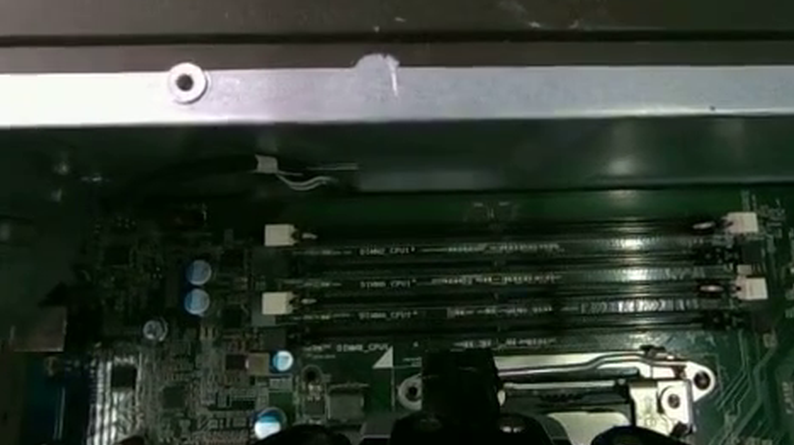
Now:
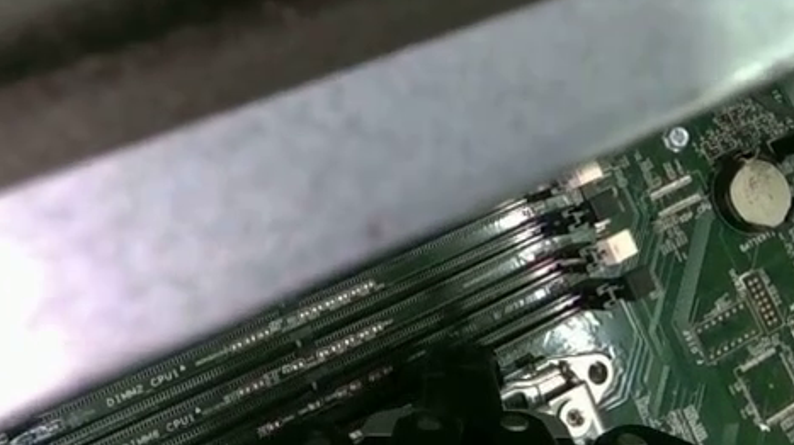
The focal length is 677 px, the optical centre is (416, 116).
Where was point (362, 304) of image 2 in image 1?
[545, 257]
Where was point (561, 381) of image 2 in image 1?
[671, 373]
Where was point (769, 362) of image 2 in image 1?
out of view
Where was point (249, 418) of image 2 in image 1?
[444, 298]
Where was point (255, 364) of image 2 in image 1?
[460, 264]
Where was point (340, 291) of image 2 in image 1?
[532, 241]
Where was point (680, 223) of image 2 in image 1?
out of view
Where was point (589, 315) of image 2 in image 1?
[710, 334]
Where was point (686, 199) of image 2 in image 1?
out of view
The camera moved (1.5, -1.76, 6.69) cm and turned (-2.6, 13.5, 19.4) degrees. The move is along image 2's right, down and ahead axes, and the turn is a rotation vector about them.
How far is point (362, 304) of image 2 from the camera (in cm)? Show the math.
In image 1: (545, 257)
Lens distortion: small
With the camera's turn undone = (545, 257) rotated by (2.6, -13.5, -19.4) degrees = (420, 200)
Parallax in y = 200 − 304 = -104 px
Pixels from centre = 200 − 116 = 84 px
Depth = (focal length × move down − pixels from centre × move ahead) / parallax = (677 × (-1.76) − 84 × 6.69) / (-104) = (-1191.52 − 561.96) / (-104) = -1753.48 / (-104) = 16.9 cm
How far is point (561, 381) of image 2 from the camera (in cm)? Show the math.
In image 1: (671, 373)
Lens distortion: small
With the camera's turn undone = (671, 373) rotated by (2.6, -13.5, -19.4) degrees = (560, 258)
Parallax in y = 258 − 381 = -123 px
Pixels from centre = 258 − 116 = 142 px
Depth = (focal length × move down − pixels from centre × move ahead) / parallax = (677 × (-1.76) − 142 × 6.69) / (-123) = (-1191.52 − 949.98) / (-123) = -2141.5 / (-123) = 17.4 cm
